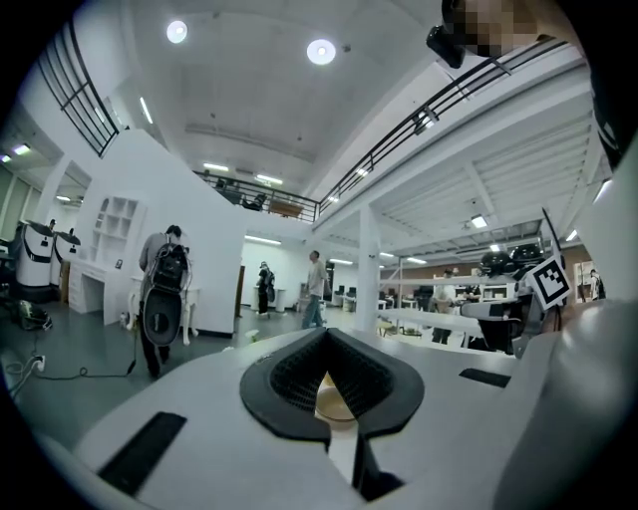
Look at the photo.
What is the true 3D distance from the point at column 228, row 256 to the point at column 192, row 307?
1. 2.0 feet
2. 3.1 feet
2
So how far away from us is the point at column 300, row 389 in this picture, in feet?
0.2 feet
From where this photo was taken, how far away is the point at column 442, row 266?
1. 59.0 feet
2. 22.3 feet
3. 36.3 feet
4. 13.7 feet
4
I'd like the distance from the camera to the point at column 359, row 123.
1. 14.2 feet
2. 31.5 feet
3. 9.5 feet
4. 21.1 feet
3
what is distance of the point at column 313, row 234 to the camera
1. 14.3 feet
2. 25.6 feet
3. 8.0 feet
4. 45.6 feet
1
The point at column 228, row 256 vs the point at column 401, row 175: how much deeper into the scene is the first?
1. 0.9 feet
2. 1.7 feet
2
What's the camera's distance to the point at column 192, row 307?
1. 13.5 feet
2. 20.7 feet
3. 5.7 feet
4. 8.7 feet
3
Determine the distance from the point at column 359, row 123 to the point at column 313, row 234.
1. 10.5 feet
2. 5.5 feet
1
